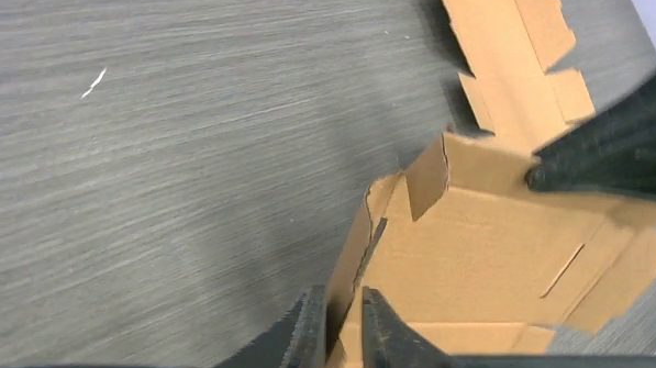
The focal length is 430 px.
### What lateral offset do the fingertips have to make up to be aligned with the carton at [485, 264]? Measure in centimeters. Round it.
7 centimeters to the right

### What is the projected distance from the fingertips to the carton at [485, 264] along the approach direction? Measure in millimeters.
around 40 millimeters

